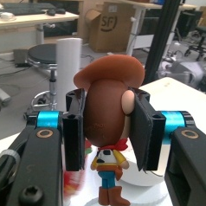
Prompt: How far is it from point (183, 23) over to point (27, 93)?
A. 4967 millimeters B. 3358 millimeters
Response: B

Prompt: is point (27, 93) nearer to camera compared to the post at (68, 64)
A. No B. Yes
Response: A

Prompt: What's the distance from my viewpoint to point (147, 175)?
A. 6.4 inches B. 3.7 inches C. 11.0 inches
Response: C

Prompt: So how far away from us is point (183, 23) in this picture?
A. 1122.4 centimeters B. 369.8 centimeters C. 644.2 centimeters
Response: B

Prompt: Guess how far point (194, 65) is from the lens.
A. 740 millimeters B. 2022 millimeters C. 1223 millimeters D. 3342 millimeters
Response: B

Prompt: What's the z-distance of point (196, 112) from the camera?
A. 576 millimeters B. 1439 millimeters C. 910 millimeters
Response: A

